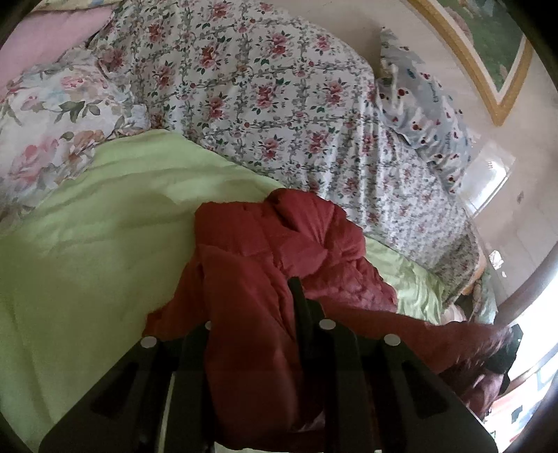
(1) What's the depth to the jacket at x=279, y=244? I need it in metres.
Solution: 0.278m.
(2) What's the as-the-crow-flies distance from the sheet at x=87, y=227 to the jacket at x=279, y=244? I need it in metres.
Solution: 0.281m.
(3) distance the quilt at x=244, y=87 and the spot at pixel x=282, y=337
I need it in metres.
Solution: 0.421m.
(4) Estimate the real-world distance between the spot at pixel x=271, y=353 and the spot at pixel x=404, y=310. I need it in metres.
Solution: 0.623m.
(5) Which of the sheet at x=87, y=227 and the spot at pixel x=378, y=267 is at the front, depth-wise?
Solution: The sheet at x=87, y=227.
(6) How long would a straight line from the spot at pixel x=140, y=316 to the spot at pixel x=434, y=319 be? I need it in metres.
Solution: 0.918m.
